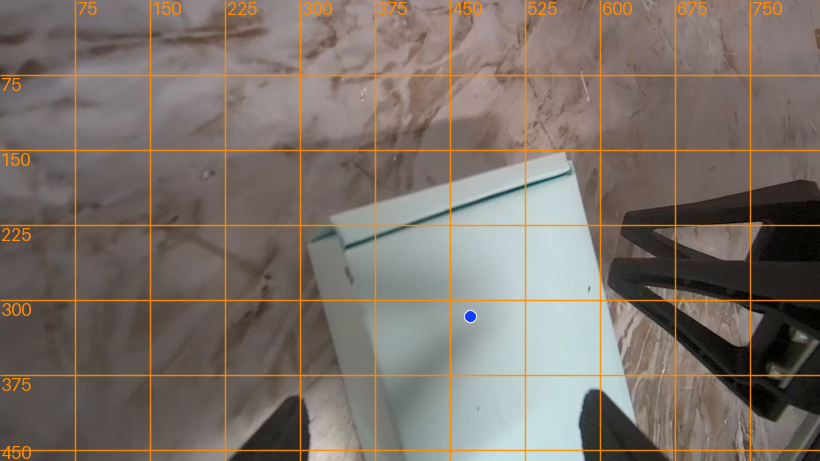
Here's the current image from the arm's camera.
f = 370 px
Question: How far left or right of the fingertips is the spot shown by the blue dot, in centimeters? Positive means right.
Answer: 1.0

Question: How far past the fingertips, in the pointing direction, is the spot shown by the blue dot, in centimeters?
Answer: 3.2

